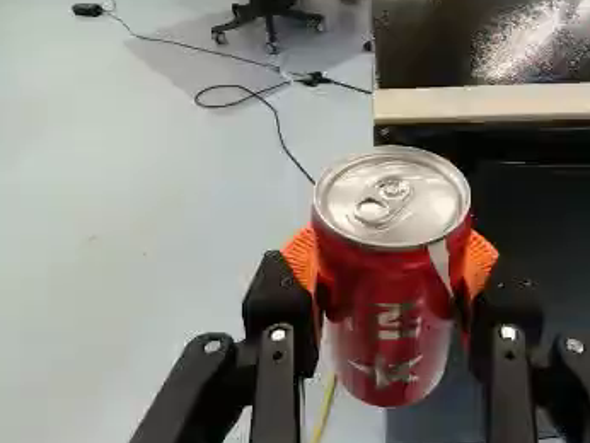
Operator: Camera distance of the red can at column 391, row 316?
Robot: 0.5 ft
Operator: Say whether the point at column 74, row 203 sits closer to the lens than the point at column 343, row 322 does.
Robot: No
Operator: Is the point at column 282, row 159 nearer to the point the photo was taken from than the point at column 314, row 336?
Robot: No
